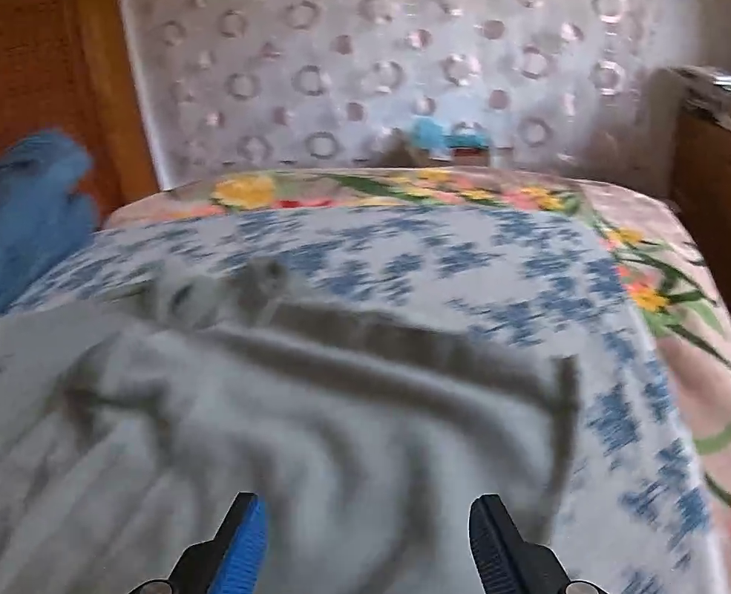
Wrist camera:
Input: Give me the direct distance from the point at (x=690, y=231) to the pants at (x=223, y=449). Round it.
Output: about 79 inches
Input: Guess how far the pants at (x=223, y=449) is from the lens. Round it.
Output: about 8 inches
Input: How far is the point at (x=570, y=25) away from the point at (x=296, y=117)? Round it.
Output: about 51 inches
Input: please estimate depth for the point at (x=570, y=25)
Round it.
Output: about 63 inches
